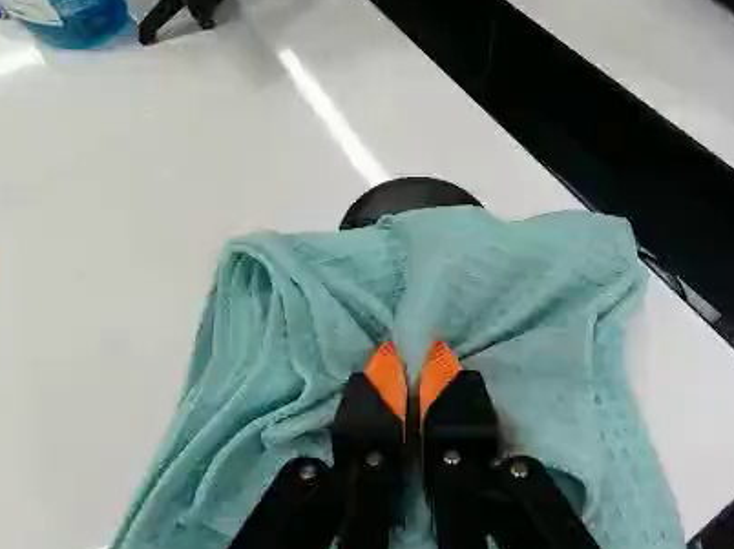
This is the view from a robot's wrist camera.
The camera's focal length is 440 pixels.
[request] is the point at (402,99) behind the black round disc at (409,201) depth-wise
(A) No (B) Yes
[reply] (B) Yes
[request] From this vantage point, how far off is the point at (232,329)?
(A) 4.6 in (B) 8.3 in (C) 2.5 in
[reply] (B) 8.3 in
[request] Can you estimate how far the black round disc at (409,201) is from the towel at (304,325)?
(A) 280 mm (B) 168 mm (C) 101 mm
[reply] (C) 101 mm
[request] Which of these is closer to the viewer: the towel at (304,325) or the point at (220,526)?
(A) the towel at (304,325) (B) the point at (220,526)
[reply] (B) the point at (220,526)
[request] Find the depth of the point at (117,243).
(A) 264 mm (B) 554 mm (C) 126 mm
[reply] (A) 264 mm
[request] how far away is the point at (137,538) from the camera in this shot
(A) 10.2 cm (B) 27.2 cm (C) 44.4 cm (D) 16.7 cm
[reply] (D) 16.7 cm
